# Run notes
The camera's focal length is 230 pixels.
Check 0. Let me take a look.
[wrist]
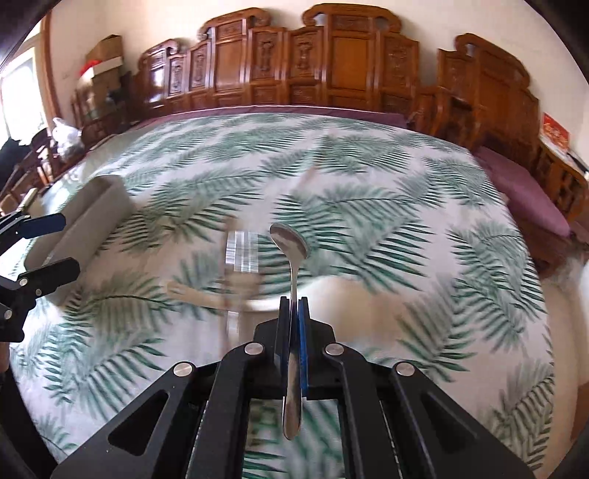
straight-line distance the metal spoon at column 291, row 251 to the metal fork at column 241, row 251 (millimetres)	73
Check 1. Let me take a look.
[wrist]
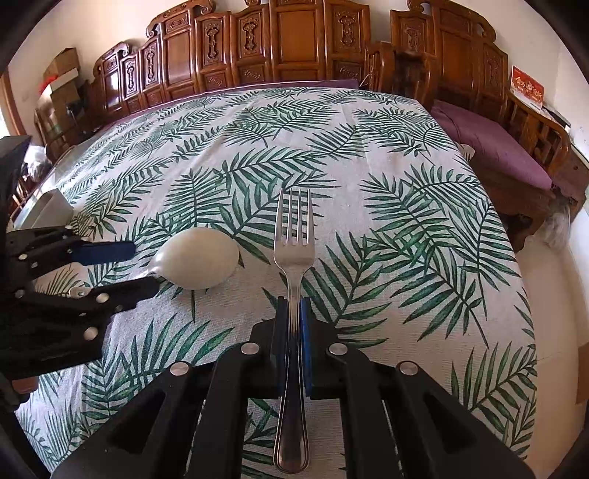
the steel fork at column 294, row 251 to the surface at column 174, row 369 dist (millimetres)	101
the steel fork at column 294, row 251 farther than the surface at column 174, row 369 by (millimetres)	82
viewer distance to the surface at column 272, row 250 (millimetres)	165
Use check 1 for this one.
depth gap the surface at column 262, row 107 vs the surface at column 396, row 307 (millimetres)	225
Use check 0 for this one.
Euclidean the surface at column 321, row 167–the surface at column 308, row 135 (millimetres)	142
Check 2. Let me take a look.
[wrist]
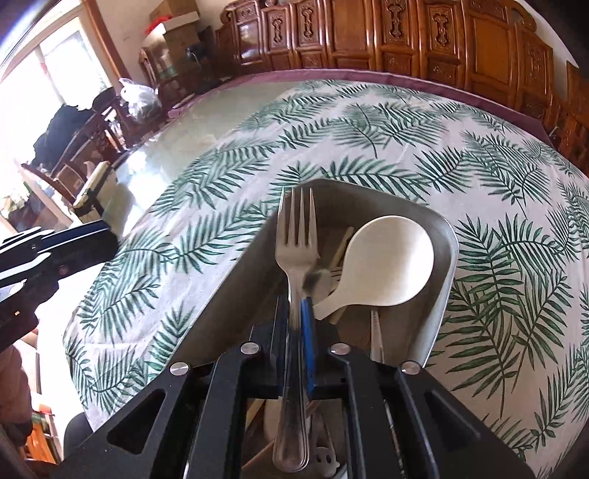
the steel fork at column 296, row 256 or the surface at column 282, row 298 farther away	steel fork at column 296, row 256
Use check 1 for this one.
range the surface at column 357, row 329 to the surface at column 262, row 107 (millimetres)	395
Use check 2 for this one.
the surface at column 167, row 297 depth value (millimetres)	202
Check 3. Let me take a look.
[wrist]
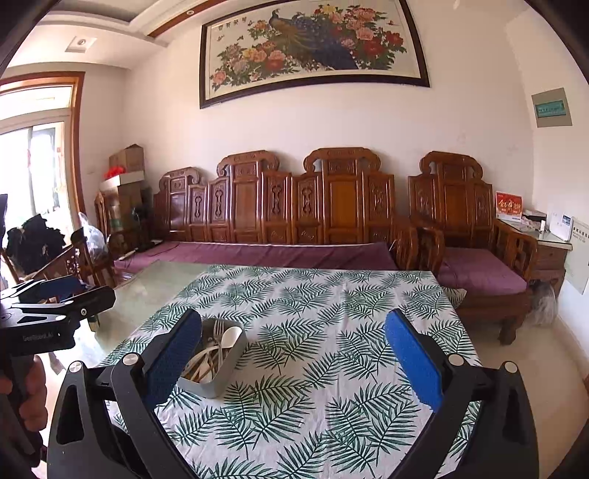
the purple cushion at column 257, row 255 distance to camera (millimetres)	1405
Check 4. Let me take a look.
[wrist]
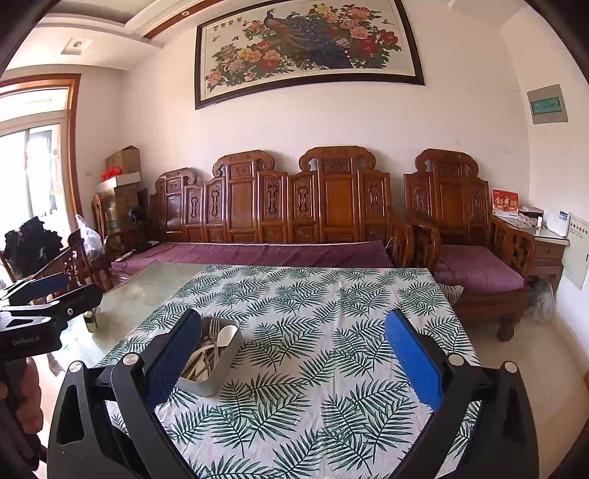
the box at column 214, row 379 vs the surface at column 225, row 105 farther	surface at column 225, row 105
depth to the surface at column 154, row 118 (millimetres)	1667
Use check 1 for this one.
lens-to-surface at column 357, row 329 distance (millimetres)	126
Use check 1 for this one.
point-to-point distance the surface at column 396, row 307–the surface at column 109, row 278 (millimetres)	238
